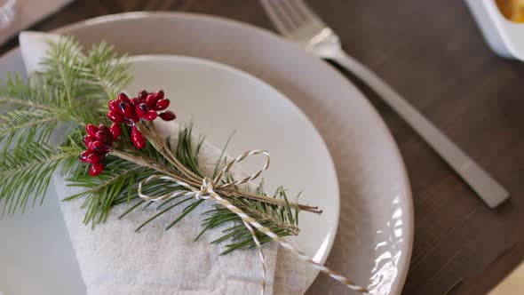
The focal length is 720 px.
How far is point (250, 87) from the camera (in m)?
0.44
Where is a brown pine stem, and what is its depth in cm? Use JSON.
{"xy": [197, 185], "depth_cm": 37.0}
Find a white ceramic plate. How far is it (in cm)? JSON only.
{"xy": [252, 130], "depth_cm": 42.7}
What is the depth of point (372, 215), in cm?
40.3
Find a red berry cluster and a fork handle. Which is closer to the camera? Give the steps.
Red berry cluster: at (139, 111), depth ≈ 36.2 cm
Fork handle: at (430, 133), depth ≈ 45.9 cm
Depths: 36.2 < 45.9
Answer: red berry cluster
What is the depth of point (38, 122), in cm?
38.6
